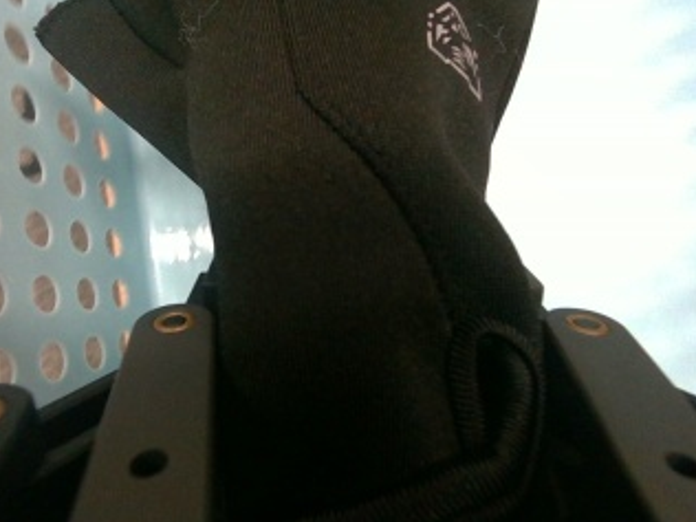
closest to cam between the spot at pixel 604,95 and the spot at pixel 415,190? the spot at pixel 415,190
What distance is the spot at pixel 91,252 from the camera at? about 12.4 centimeters
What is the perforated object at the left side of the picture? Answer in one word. Basket
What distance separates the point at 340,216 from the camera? about 6.8 centimeters
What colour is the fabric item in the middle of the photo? Black or very dark brown
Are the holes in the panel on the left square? No, the holes in that panel are round.
